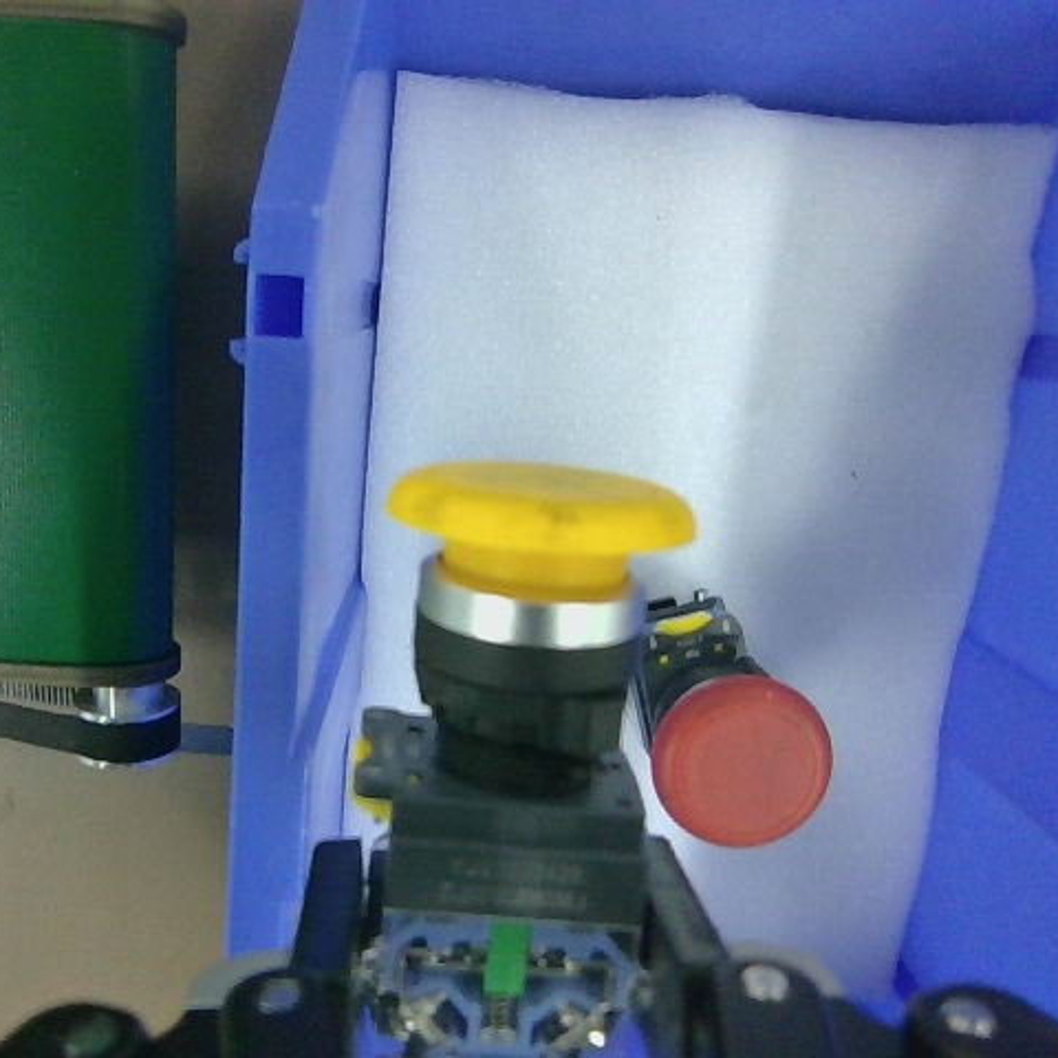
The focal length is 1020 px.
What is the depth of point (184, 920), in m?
0.352
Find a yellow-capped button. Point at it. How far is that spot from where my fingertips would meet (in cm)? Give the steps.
Where the fingertips would meet: pixel (490, 900), depth ≈ 16.0 cm
Yellow-capped button: pixel (534, 530), depth ≈ 13.5 cm
Forward = object depth − fingertip depth = 13.5 − 16.0 = -2.5 cm
Right of the fingertips ≈ 0.4 cm
Down from the fingertips ≈ -5.8 cm
Straight-line distance = √(forward² + right² + down²) = √((-2.5)² + 0.4² + (-5.8)²) = 6.3 cm
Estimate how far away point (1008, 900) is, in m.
0.262
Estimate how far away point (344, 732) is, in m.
0.263
